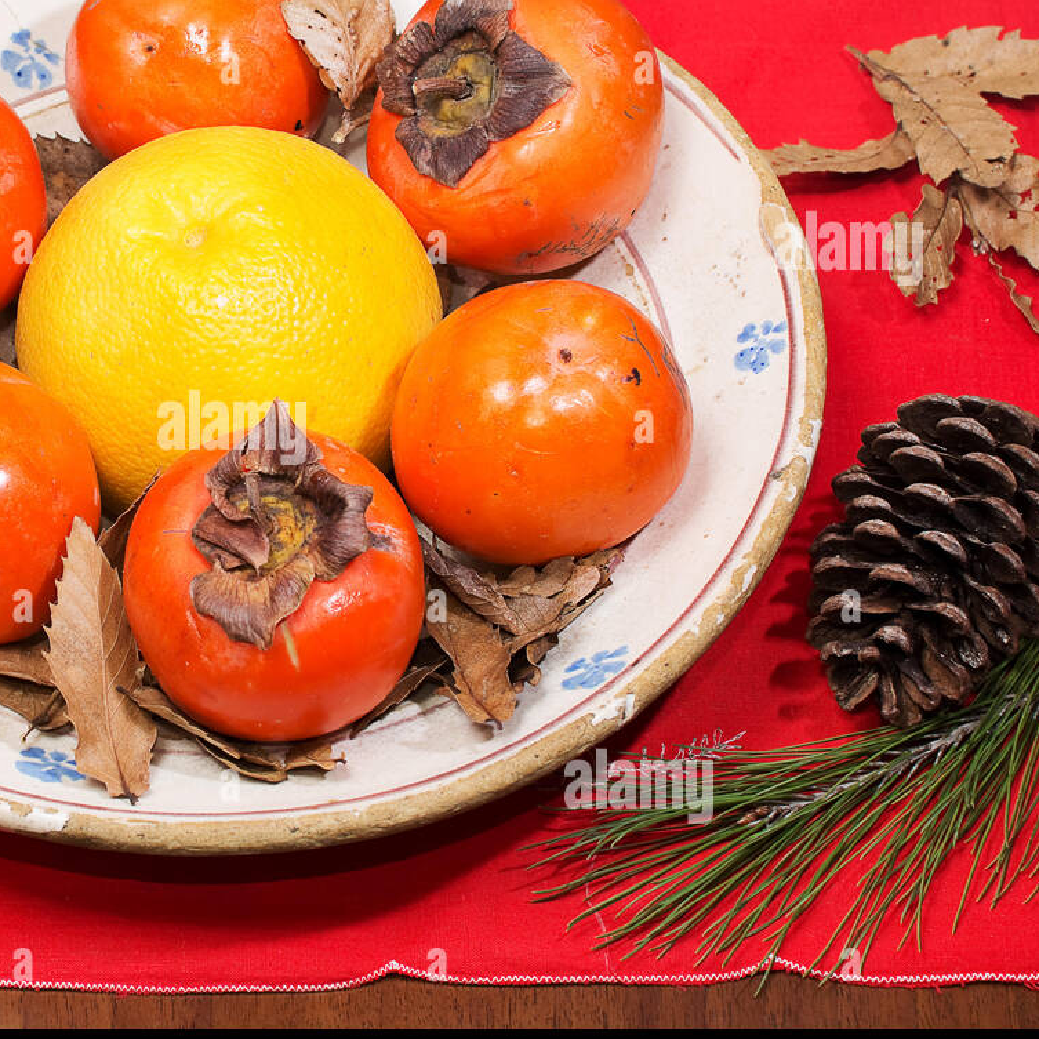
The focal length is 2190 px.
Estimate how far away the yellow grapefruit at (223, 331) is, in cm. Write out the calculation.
Edges: (17, 318), (440, 318)
Real span ≈ 10.9 cm
Apparent span = 440 − 17 = 423 px
Depth = focal length × real span / apparent span = 2190 × 10.9 / 423 = 56.4 cm
